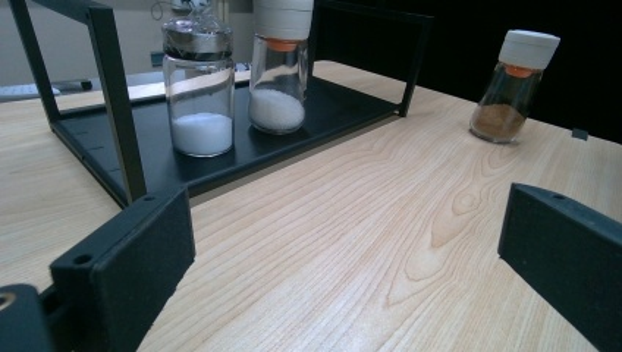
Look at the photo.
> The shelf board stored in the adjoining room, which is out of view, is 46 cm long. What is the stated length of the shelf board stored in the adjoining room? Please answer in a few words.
46 cm
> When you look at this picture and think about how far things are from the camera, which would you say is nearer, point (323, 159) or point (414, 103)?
point (323, 159)
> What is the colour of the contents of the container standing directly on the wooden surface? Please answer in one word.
Brown
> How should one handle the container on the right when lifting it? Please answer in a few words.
Grip the glass body gently, keeping it upright.
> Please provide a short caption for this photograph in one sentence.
Glass seasoning containers stand on a wooden surface and a dark rack in front of a gripper.
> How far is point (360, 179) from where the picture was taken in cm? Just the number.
31.1
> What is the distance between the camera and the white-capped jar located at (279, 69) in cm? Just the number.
32.1
